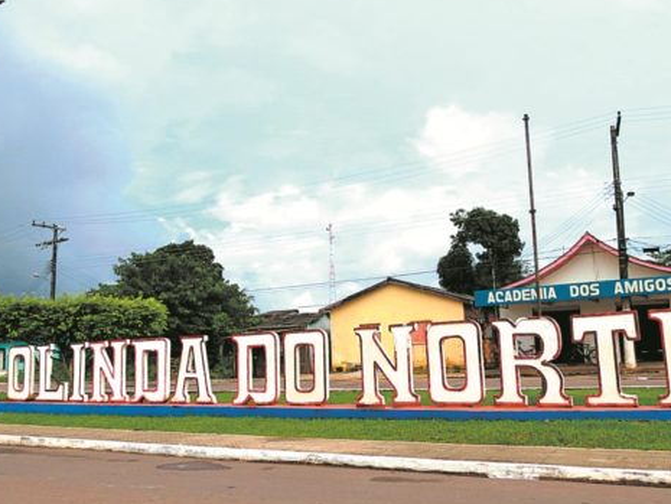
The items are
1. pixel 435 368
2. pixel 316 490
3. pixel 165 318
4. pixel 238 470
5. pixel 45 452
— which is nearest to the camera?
pixel 316 490

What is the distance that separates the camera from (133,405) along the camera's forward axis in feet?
65.5

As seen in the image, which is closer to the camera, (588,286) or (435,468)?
(435,468)

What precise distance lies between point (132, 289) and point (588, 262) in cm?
2510

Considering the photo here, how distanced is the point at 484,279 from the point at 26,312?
32040mm

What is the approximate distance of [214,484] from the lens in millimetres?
9575

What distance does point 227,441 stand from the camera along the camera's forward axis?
1369 cm

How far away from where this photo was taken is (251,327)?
46.3 metres

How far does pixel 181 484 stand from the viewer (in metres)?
9.51

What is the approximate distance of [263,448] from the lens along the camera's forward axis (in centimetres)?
1262

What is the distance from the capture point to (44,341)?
27941mm

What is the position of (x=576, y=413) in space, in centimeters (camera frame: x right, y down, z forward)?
(478, 321, 1477)

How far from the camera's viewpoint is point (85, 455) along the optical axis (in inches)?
510

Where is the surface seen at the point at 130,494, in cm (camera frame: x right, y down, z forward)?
(-243, 287, 869)

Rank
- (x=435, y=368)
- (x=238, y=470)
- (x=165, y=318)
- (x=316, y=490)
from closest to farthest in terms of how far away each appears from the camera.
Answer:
1. (x=316, y=490)
2. (x=238, y=470)
3. (x=435, y=368)
4. (x=165, y=318)

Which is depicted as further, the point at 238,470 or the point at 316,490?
the point at 238,470

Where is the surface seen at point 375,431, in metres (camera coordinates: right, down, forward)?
(0.79, 3.50, 14.42)

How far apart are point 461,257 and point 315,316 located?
1094 centimetres

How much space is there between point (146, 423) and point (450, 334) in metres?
7.37

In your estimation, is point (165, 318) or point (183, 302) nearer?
point (165, 318)

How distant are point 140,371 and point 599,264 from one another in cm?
2654

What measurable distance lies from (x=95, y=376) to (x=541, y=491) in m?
15.4

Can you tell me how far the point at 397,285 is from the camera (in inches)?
1687
